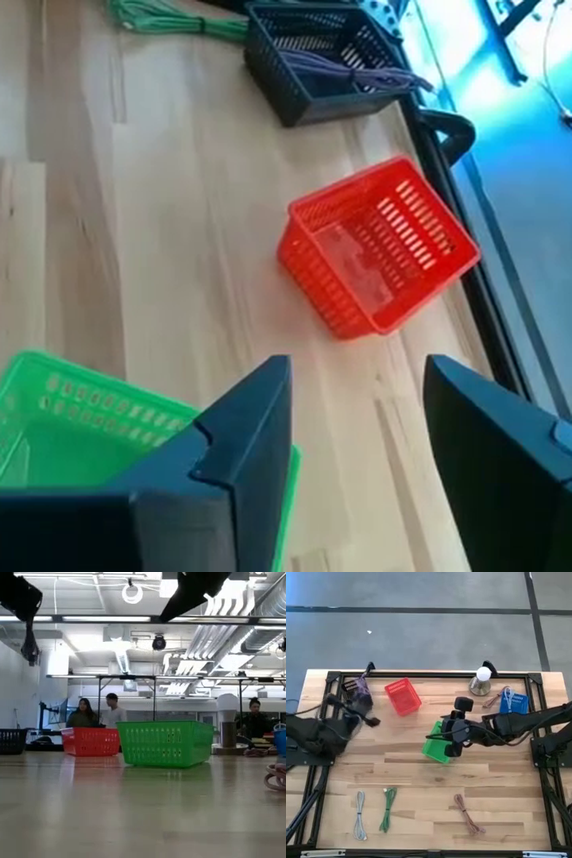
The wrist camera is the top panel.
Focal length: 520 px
est. distance the green basket located at (59, 427) to point (145, 401)	5.7 cm
depth of the green basket located at (59, 427)	28.2 cm
point (78, 462) camera range	28.0 cm
point (361, 82) depth from viewpoint	50.2 cm
Euclidean point (67, 51)–point (78, 462)	30.6 cm
camera range to point (67, 51)	40.2 cm
point-to-point distance point (361, 82)–point (474, 25)	294.0 cm
lens-to-point (142, 326) distance	33.4 cm
